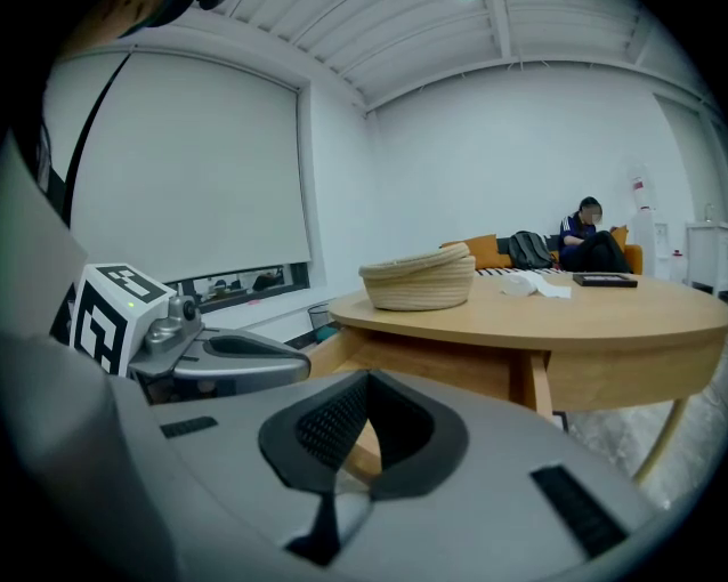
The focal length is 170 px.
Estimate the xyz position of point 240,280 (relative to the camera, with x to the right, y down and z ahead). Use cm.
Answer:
(-93.2, -7.9, 113.8)

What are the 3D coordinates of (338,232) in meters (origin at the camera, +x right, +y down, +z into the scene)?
(-0.230, -0.523, 1.474)

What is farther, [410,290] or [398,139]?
[398,139]

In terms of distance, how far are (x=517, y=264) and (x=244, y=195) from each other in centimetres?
210.2

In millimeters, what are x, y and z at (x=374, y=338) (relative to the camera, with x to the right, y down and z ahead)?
(27, 119, 422)

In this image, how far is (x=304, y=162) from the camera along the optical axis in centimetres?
128.0

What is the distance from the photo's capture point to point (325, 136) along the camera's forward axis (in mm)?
1313

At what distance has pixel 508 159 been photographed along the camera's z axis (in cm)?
110.6

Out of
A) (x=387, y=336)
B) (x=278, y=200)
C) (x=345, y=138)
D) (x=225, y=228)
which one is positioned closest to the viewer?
(x=387, y=336)

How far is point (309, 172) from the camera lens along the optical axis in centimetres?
126.3

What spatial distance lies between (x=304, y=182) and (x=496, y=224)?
184.6cm

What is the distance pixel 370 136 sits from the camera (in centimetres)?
187.5

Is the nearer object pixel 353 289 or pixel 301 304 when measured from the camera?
pixel 301 304

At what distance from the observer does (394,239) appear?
2.036 m

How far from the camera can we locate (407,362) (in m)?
0.312

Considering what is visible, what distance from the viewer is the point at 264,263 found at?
1120 mm

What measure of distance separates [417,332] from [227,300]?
132.4 cm

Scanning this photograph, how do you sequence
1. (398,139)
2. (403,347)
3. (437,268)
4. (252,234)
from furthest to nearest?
(398,139) > (252,234) > (403,347) > (437,268)

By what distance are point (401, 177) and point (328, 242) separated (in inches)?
50.52

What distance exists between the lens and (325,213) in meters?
1.356

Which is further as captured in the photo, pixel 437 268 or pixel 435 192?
pixel 435 192

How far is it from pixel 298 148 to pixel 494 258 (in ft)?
6.625

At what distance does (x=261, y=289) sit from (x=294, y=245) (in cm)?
44.0
